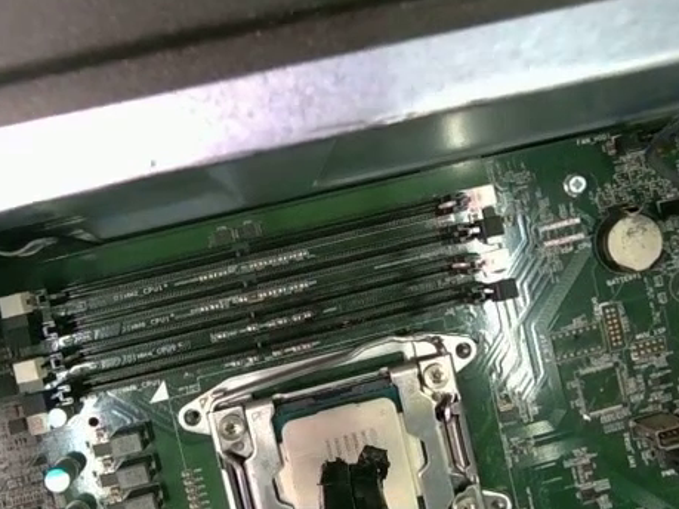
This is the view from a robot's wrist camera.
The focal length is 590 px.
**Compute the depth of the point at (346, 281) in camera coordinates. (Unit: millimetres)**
I'd estimate 200 millimetres.

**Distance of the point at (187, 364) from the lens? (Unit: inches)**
The point at (187, 364) sits about 7.7 inches away.

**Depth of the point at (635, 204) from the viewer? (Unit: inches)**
Maybe 8.2 inches.

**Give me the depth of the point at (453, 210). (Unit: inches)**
It's about 7.8 inches away.

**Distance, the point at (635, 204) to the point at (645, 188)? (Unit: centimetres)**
They're about 1.0 centimetres apart.

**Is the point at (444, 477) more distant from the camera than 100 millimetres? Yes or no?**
yes

